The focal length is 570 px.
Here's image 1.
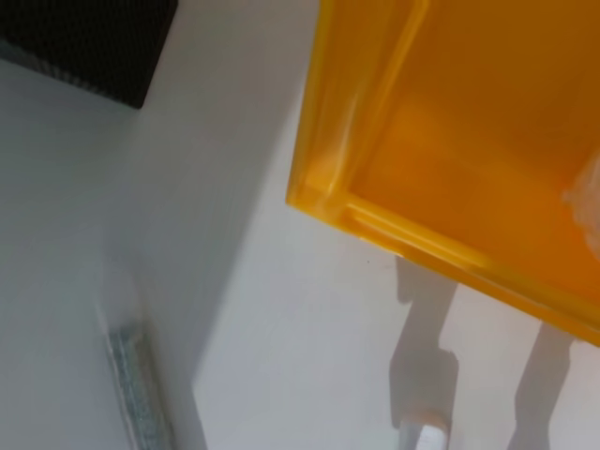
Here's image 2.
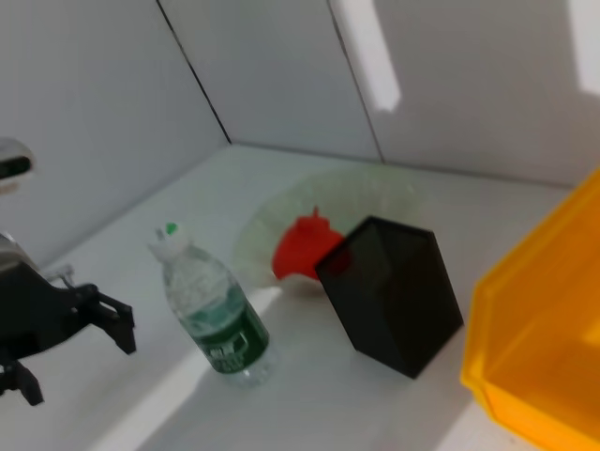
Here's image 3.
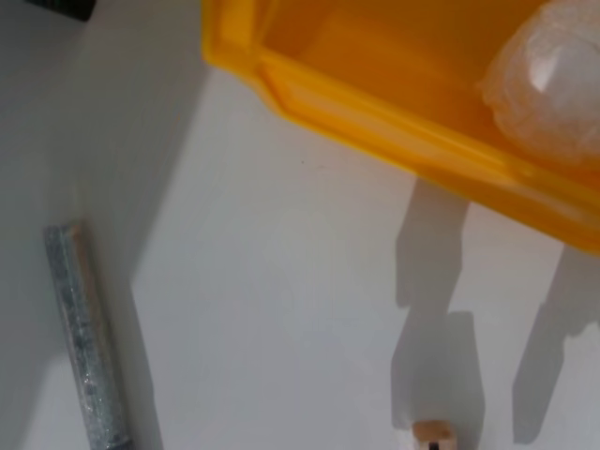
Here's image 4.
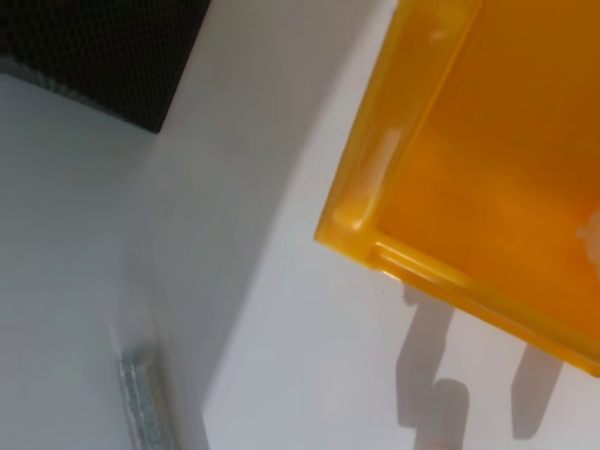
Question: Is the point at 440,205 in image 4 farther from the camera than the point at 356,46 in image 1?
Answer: Yes

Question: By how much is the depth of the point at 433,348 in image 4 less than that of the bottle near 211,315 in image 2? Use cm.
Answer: 28.1

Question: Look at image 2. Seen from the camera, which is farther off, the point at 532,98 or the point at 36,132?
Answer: point at 36,132

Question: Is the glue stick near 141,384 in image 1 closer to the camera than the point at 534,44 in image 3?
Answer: No

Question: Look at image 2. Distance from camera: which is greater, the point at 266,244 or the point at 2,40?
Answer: point at 2,40

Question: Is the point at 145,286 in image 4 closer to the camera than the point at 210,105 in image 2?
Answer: Yes

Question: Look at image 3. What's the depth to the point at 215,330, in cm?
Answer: 20.4

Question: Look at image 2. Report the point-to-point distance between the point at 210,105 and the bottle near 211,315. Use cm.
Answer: 66.0

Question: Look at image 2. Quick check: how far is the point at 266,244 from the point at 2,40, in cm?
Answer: 52.3

